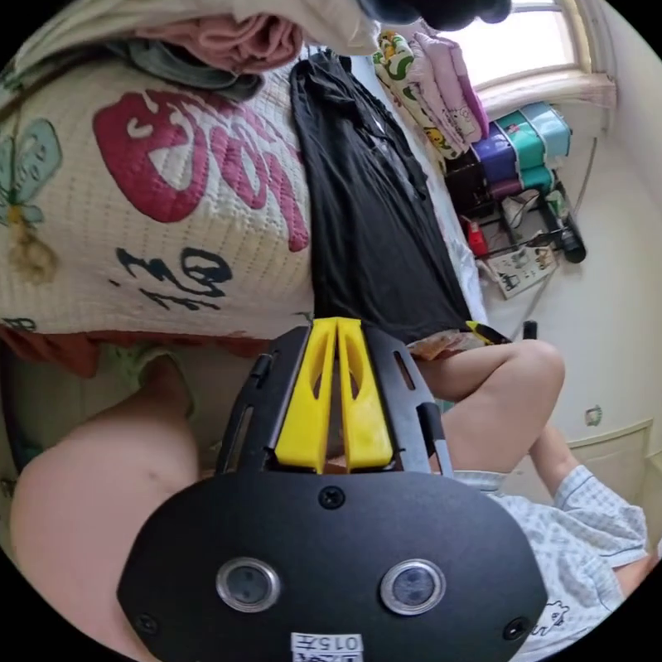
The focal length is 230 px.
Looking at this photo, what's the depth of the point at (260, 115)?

Approximately 19.9 centimeters.

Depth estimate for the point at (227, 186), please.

About 15.3 centimeters.

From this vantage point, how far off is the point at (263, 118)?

It's about 20.0 centimeters away.

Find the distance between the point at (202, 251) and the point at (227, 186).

approx 5.6 centimeters

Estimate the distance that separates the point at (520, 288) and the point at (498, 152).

Looks like 149.6 centimeters.

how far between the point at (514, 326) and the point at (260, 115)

It's about 292.9 centimeters.

